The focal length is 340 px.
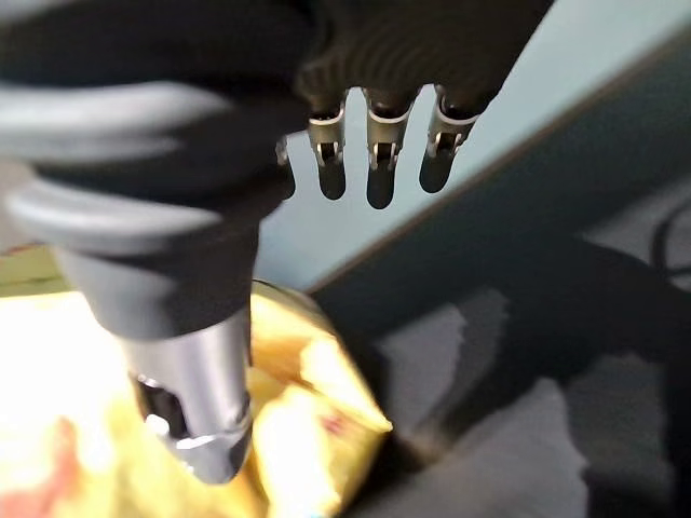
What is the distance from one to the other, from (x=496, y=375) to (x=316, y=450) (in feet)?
0.35

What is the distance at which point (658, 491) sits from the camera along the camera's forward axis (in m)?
0.14

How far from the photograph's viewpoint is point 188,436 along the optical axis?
9.5 cm

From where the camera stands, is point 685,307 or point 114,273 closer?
point 114,273

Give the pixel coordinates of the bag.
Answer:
[293, 431]

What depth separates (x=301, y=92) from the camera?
68 millimetres

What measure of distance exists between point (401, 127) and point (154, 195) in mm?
106

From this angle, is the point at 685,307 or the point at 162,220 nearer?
the point at 162,220

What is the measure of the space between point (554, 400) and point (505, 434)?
1.15 inches

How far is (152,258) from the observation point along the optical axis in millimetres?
58

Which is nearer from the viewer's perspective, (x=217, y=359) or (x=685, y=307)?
(x=217, y=359)

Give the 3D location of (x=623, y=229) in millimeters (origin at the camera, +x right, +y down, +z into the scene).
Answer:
(162, -25, 188)

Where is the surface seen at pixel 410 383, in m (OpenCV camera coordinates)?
(0.051, 0.068, 0.213)

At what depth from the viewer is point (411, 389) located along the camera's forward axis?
21.1 centimetres

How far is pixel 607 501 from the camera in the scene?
14.3cm

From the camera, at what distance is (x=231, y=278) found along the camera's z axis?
0.07 meters

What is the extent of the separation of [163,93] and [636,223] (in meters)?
0.24

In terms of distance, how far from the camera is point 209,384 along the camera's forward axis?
8.6 centimetres
